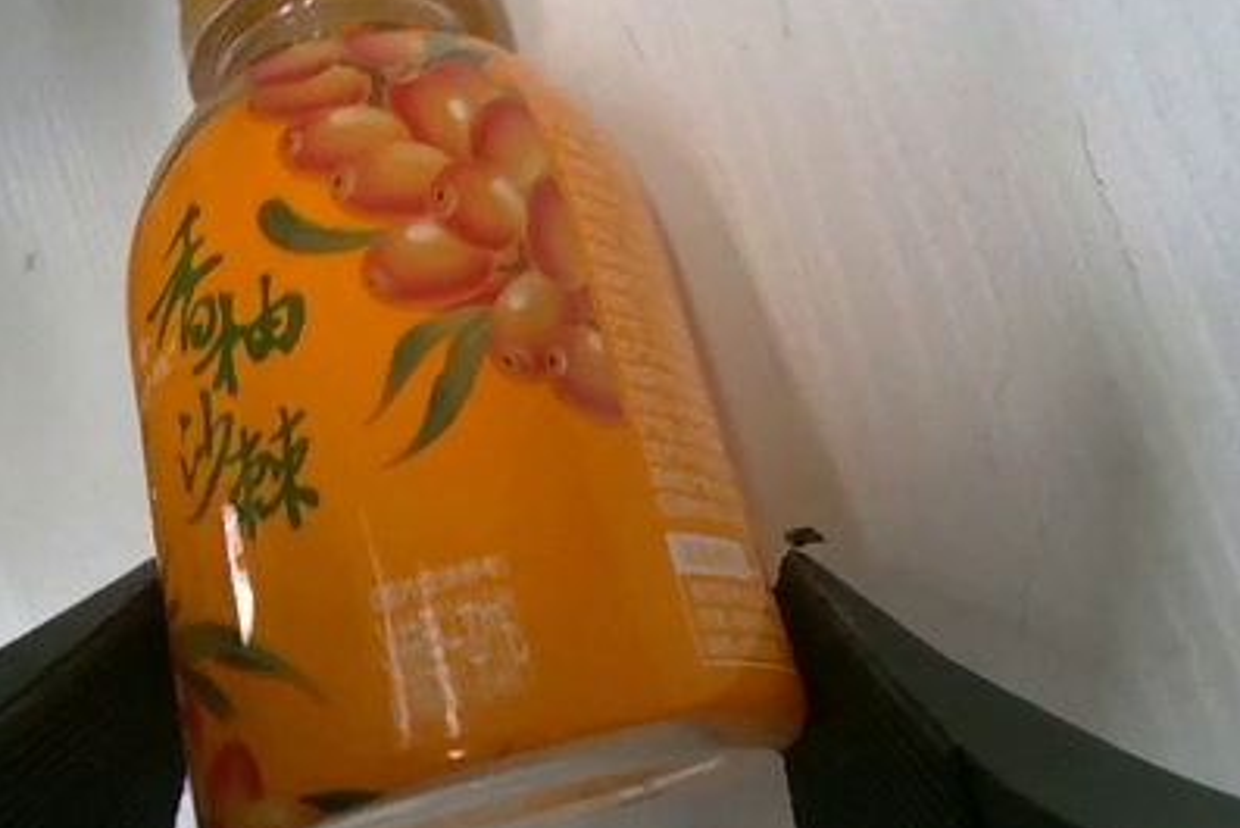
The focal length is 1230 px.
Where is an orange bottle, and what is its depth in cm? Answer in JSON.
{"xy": [463, 579], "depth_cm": 10.4}
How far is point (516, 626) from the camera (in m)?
0.103
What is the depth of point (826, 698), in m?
0.124
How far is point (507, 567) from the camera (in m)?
0.105
